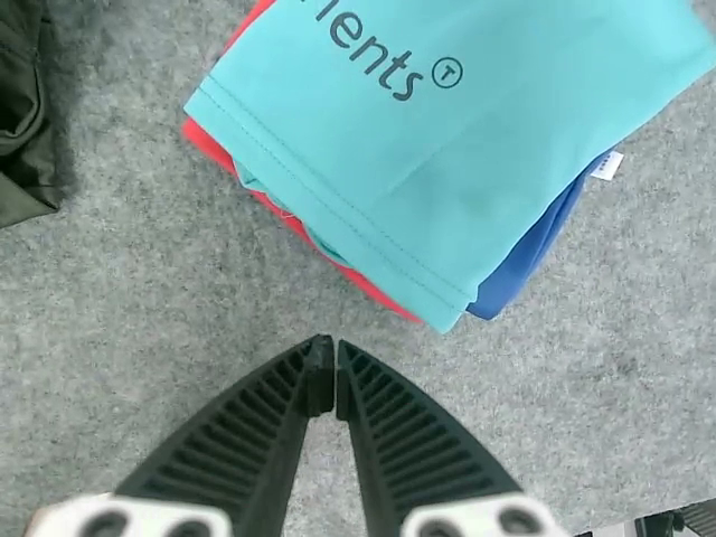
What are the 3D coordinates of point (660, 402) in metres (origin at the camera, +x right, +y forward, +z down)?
(0.176, 0.307, 0.081)

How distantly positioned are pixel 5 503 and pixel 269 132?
9.00 inches

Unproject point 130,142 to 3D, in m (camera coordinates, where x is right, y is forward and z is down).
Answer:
(-0.111, 0.236, -0.059)

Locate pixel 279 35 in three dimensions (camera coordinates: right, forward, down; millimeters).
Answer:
(-35, 194, -90)

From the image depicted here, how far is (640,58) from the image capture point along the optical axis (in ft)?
0.607

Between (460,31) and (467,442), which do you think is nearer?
(467,442)

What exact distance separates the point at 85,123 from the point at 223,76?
0.271 ft

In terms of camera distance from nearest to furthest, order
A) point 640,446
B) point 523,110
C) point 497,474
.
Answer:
point 497,474 → point 523,110 → point 640,446

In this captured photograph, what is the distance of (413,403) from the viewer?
10.8cm

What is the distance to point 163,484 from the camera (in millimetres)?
81

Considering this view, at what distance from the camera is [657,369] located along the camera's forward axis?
0.994 feet

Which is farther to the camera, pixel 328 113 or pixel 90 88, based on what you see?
pixel 90 88

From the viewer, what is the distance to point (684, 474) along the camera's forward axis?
1.039 ft

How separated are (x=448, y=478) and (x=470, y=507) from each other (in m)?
0.011

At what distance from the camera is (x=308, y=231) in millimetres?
199

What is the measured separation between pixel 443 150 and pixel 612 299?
0.534 ft

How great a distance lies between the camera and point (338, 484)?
27.5 centimetres

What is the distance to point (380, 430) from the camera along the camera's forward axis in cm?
10.0

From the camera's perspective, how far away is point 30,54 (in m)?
0.199

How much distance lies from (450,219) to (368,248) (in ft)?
0.109

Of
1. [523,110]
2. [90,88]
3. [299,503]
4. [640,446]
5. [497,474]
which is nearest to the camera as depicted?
[497,474]

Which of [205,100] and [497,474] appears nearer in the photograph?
[497,474]

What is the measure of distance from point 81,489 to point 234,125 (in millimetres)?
199
